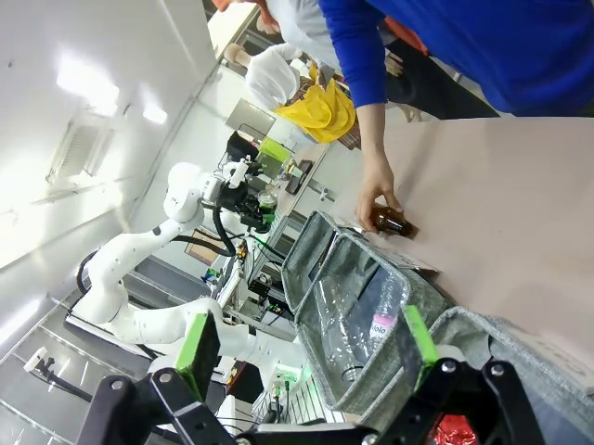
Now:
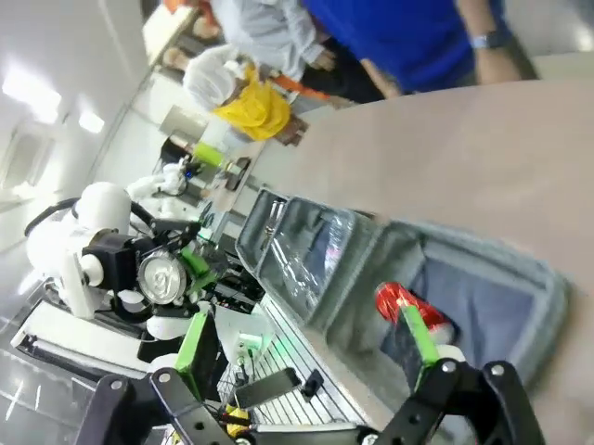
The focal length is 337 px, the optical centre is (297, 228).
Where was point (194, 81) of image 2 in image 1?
[256, 78]
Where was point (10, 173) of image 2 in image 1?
[66, 163]
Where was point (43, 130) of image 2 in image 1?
[101, 121]
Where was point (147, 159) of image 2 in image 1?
[213, 152]
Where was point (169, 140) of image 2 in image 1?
[236, 134]
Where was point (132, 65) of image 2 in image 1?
[197, 58]
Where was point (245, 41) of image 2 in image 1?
[304, 40]
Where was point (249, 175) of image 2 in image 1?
[310, 179]
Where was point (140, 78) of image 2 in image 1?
[207, 71]
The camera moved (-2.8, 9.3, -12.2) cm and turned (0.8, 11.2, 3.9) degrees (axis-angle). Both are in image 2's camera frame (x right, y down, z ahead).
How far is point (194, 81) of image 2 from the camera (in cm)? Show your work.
Same point in image 1: (256, 78)
Lens distortion: too large to triangulate
Depth ~ 234.2 cm
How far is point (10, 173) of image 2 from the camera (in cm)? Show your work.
Same point in image 1: (66, 163)
Lens distortion: too large to triangulate
Depth ~ 221.7 cm
